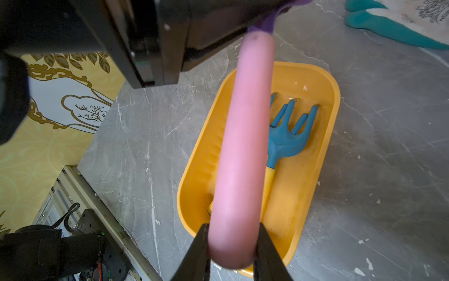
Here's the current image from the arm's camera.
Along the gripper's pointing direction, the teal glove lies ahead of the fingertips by 8 inches.
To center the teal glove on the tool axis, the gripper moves 10 inches right and 5 inches up.
